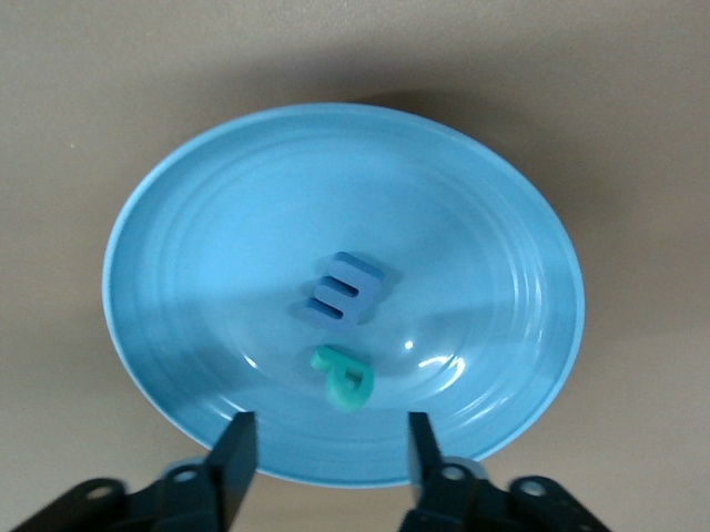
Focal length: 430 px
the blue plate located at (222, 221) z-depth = 17.5 cm
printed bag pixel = not in frame
